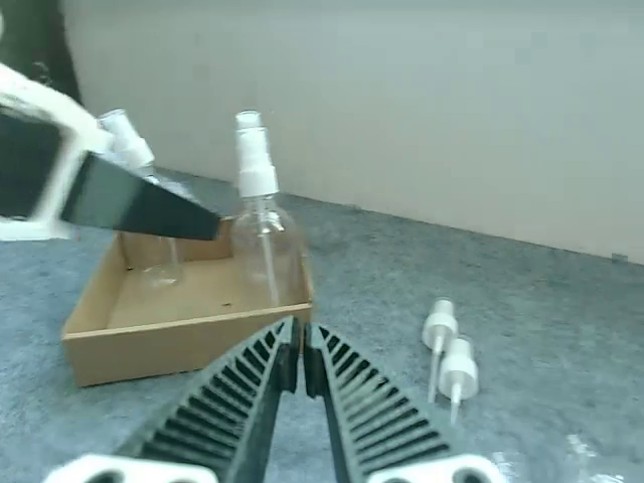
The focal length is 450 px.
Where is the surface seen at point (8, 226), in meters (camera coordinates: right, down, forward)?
(-0.099, -0.005, 0.139)

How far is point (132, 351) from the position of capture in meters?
0.282

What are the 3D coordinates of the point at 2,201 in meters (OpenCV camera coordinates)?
(-0.100, -0.012, 0.137)

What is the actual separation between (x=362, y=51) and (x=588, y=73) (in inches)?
8.00

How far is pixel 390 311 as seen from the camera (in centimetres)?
35.5

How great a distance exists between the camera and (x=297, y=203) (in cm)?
54.2

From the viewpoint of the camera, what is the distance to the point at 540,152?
412 mm

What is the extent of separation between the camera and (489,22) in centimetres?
38.7

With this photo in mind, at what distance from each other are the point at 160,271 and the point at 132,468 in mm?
360

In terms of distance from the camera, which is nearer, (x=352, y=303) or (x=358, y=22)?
(x=352, y=303)

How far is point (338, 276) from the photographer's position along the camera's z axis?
0.401 meters

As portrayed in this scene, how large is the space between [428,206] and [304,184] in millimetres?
157

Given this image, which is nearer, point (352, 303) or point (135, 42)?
point (352, 303)

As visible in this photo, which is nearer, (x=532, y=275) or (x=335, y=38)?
(x=532, y=275)

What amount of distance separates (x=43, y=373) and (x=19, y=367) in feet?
0.069

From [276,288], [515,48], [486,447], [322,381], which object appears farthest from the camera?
[515,48]

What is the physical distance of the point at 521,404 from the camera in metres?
0.275

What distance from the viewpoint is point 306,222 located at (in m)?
0.496

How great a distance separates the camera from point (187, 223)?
0.597 feet

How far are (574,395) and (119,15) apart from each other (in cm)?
65.3

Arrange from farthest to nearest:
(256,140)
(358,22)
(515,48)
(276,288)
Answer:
(358,22) > (515,48) > (276,288) > (256,140)

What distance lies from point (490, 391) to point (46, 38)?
722mm

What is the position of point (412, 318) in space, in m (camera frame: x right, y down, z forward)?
(0.060, 0.058, 0.347)
